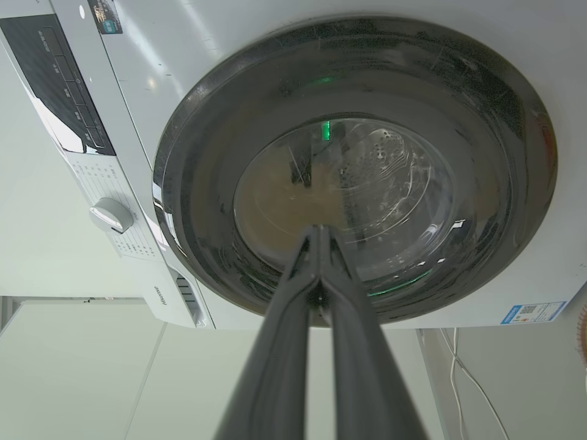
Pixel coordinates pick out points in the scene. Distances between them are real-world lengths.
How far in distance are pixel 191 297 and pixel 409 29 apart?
52.4 cm

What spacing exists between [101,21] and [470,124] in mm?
394

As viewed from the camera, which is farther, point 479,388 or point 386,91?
point 479,388

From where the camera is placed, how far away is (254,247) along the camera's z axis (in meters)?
0.471

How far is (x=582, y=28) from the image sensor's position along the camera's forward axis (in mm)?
259

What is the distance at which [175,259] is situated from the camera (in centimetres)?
50.9

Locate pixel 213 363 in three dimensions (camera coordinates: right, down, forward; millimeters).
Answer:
(-346, 625, 1336)

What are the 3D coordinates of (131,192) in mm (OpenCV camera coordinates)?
(-230, -40, 444)

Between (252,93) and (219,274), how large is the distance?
27.7cm

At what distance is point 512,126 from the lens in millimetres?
290

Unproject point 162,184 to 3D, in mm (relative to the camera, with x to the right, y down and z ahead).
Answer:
(-152, -41, 362)

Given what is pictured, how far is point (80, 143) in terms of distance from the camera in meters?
0.411

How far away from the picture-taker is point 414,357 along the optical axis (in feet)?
4.673

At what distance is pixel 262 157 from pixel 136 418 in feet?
4.308

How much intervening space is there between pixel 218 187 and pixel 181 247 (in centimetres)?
11.8

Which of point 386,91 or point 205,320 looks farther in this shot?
point 205,320

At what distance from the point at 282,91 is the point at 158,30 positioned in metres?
0.141

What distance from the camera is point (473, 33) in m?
0.265

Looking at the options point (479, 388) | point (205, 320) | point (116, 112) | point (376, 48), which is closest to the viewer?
point (376, 48)

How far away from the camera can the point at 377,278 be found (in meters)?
0.524

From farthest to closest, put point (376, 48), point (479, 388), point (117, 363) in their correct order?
1. point (117, 363)
2. point (479, 388)
3. point (376, 48)

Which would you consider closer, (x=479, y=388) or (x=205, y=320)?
(x=205, y=320)

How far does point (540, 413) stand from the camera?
2.083ft
